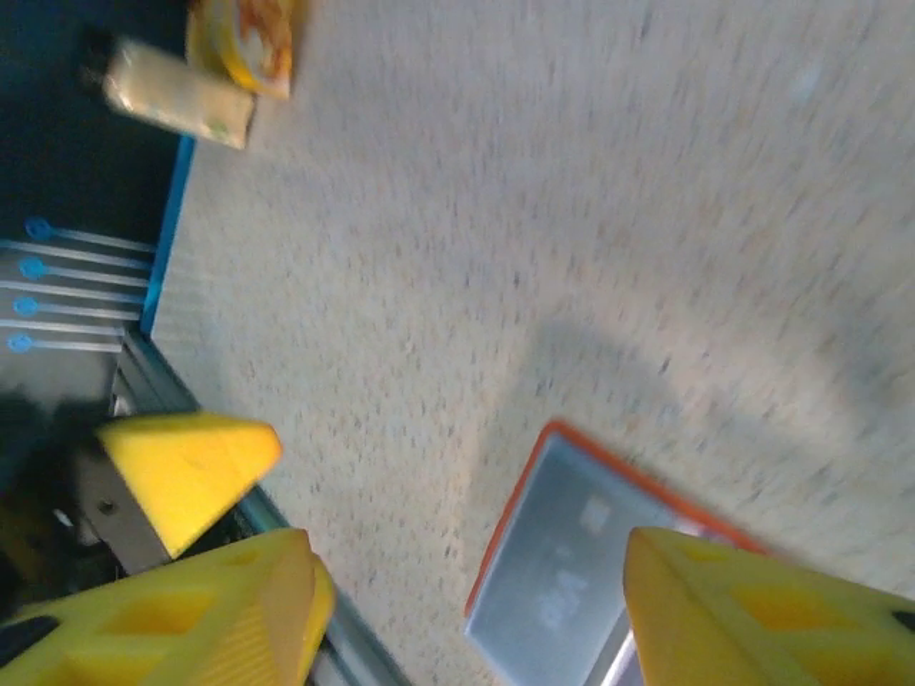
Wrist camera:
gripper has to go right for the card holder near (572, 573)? Yes
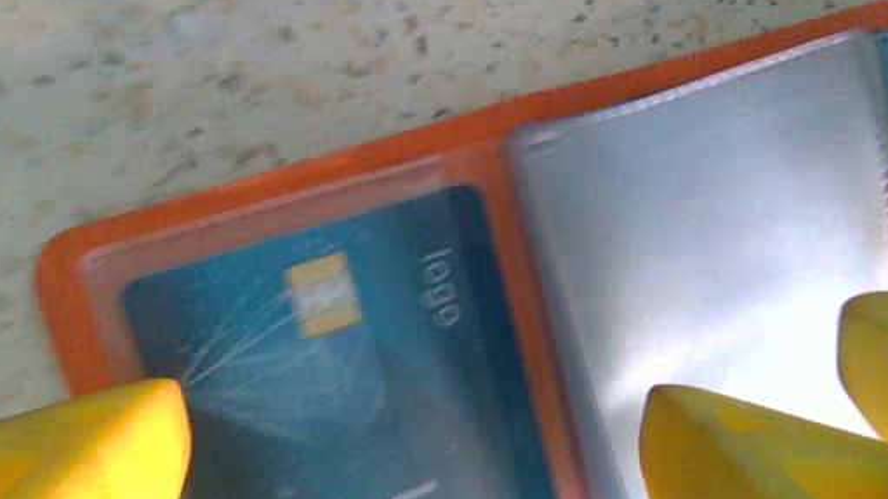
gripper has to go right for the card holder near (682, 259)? Yes
